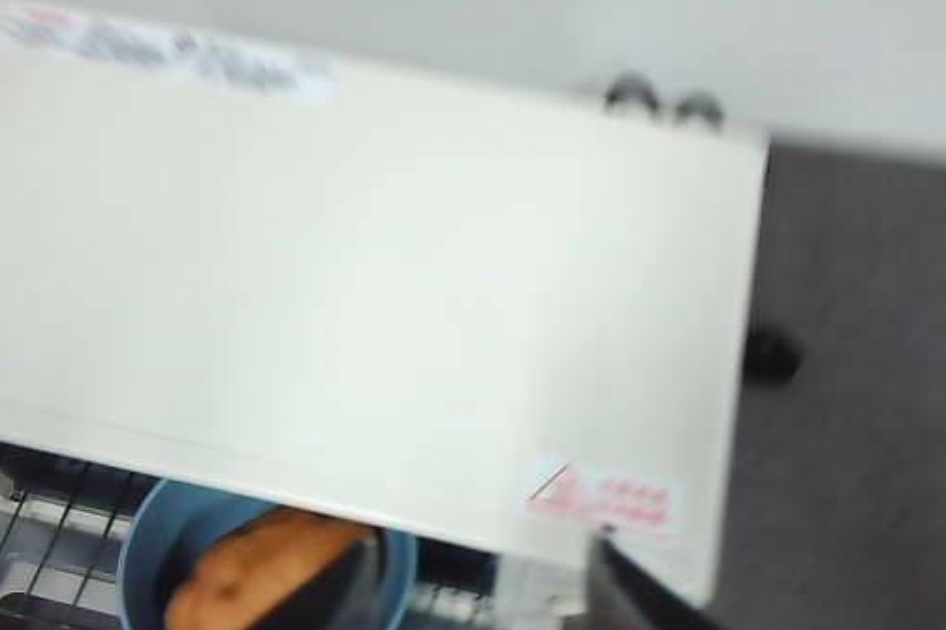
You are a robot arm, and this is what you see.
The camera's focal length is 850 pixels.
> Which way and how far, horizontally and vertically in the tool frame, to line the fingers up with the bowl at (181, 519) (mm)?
144 left and 125 down
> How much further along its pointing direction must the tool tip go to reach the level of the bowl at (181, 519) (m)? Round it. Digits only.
0.23
